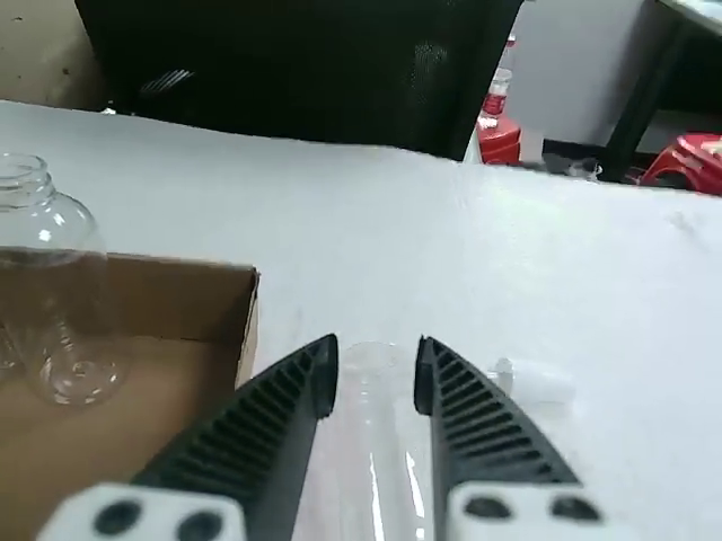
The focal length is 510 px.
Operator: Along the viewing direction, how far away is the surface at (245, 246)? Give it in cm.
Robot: 34.0 cm.
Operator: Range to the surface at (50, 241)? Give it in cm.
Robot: 18.2 cm.
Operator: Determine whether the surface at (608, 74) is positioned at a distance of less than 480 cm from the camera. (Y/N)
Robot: Y.
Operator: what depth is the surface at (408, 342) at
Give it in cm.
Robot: 29.4 cm.
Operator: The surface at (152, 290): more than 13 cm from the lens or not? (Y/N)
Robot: Y.
